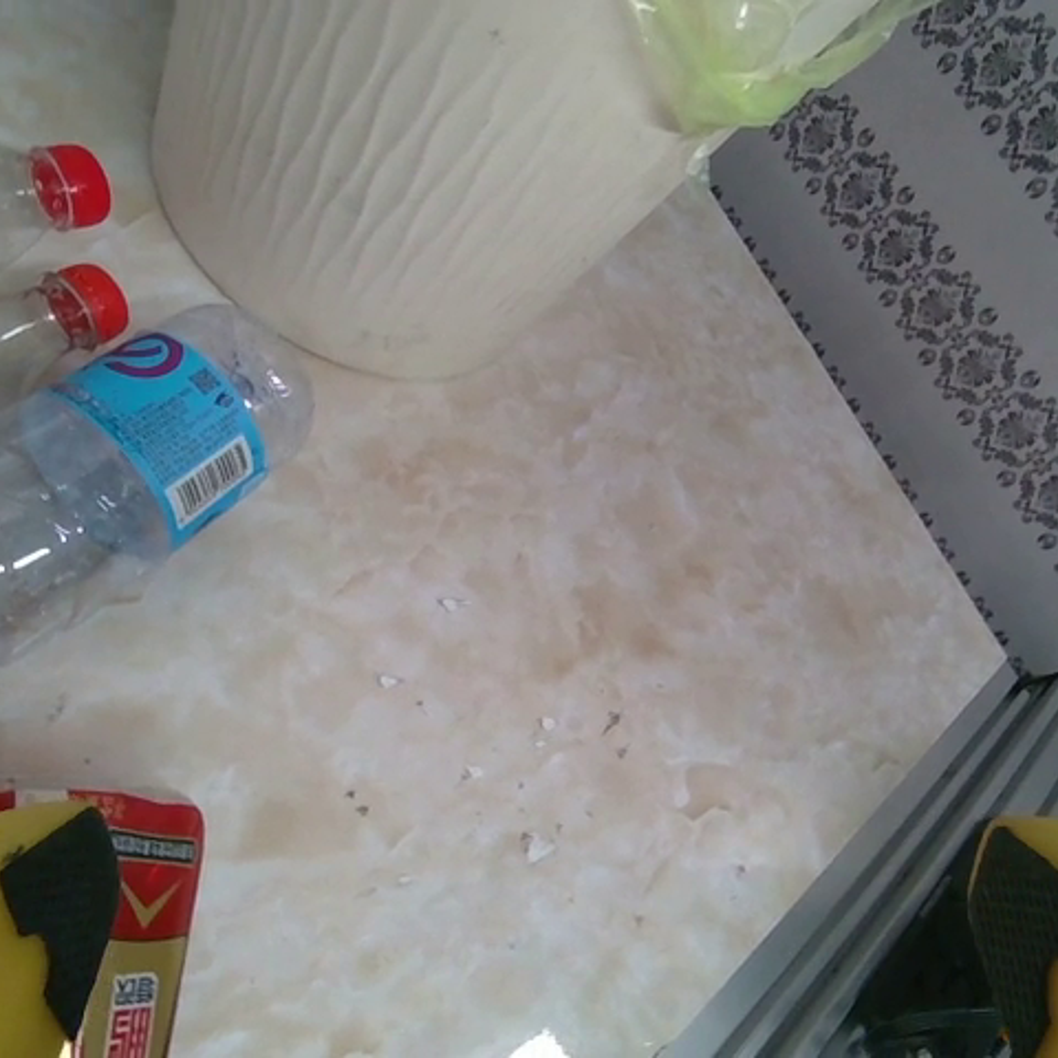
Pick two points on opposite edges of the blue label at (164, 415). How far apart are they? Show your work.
Physical size ≈ 6.5 cm
Endpoints: (114, 350), (233, 503)
Size in pixels = √((233 − 114)² + (503 − 350)²) = 194 px
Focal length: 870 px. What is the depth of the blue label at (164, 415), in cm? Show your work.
Depth = focal length × physical size / size in pixels = 870 × 6.5 / 194 = 29.1 cm
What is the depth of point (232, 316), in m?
0.330
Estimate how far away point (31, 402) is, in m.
0.279
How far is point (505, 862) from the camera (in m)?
0.366
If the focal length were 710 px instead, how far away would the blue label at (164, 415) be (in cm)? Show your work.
Depth = focal length × physical size / size in pixels = 710 × 6.5 / 194 = 23.8 cm
